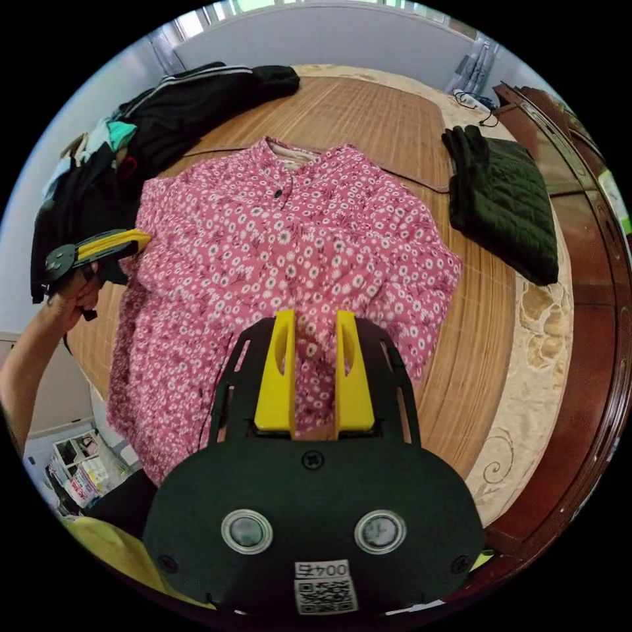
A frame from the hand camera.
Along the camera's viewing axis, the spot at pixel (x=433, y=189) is 325 millimeters out.
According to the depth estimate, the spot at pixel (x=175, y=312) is 289 millimeters from the camera.
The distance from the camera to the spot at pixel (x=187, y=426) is 271 millimeters.
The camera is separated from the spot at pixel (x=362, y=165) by 267 millimeters.
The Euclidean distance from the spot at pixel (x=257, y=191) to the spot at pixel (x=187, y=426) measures 482 millimeters.
